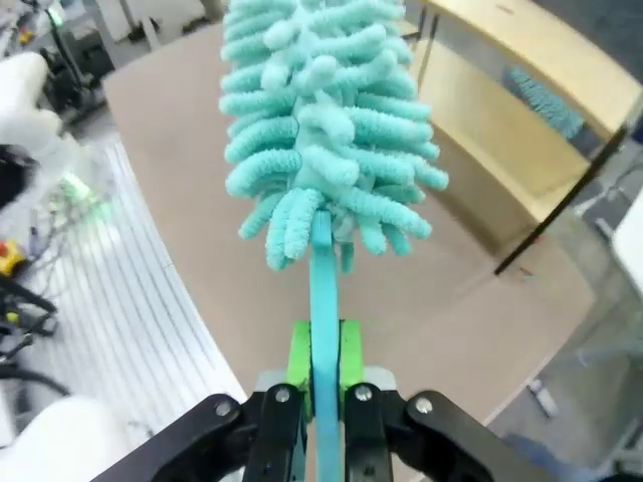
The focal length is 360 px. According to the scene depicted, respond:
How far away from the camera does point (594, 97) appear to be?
0.286 metres

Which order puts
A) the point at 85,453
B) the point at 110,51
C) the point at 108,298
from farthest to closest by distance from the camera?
the point at 110,51 → the point at 108,298 → the point at 85,453

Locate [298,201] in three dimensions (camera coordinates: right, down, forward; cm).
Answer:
(-0.7, -1.5, 11.3)

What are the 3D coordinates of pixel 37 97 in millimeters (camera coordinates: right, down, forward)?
(-661, -352, 602)

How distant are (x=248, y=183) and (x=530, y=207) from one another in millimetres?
443

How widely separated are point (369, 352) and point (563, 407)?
1.327 m

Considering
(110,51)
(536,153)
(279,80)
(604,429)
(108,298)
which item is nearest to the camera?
(279,80)

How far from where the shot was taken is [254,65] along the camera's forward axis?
0.112m

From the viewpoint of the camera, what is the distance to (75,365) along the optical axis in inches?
24.72

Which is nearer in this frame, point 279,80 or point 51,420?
point 279,80

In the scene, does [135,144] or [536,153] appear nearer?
[536,153]

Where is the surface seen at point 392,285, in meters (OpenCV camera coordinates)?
(0.111, 0.058, 0.563)

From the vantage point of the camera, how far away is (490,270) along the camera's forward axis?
57.1cm

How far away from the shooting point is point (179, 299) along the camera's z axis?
27.43 inches

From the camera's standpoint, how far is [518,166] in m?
0.466

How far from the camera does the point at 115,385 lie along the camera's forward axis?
0.615 meters

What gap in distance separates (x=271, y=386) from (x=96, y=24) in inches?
97.67

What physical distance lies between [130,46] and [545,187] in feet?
10.287

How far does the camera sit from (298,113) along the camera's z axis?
105mm

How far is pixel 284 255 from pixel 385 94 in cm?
6.2

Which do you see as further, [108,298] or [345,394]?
[108,298]

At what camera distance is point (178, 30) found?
2.360m

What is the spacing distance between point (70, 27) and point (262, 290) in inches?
83.61
